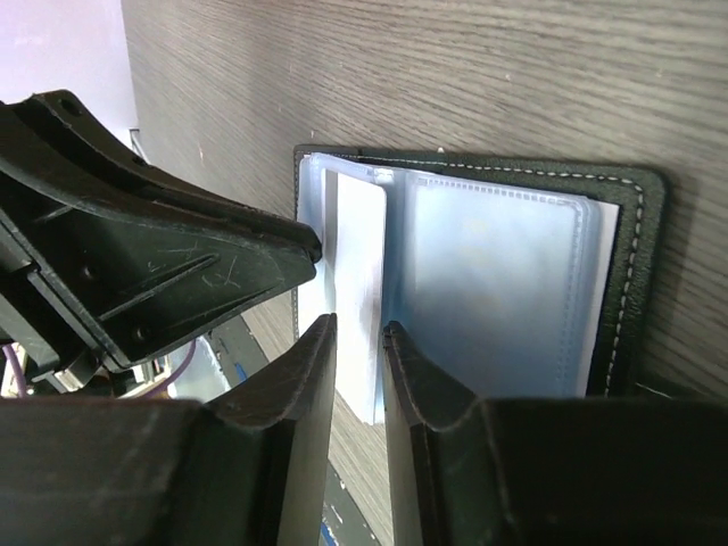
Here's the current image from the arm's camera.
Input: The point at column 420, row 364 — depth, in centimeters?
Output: roughly 10.0 centimeters
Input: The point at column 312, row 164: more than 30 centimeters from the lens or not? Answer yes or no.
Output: no
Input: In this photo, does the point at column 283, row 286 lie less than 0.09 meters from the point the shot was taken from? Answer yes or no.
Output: no
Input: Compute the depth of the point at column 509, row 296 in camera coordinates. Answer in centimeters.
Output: roughly 11.0 centimeters
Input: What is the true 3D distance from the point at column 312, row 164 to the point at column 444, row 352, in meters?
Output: roughly 0.094 meters
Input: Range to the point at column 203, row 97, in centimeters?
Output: roughly 31.8 centimeters
